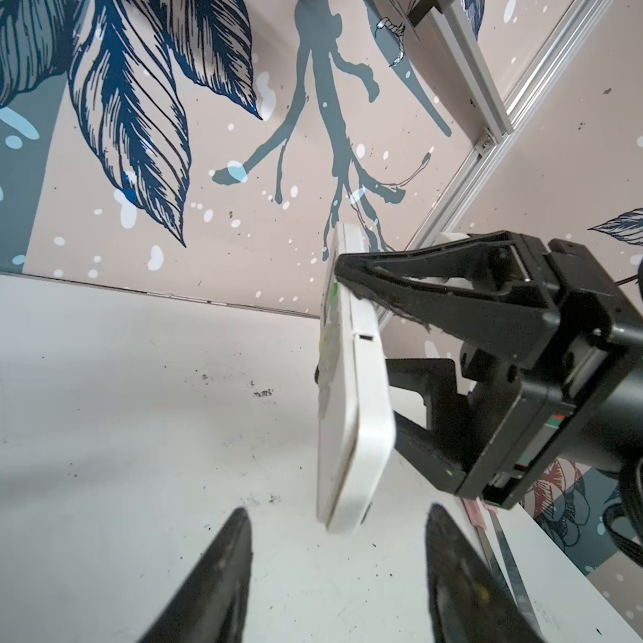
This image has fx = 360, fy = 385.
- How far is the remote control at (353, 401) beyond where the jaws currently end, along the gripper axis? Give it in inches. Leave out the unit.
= 0.8
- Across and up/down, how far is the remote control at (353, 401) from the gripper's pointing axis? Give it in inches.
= right by 0.2; up by 0.8
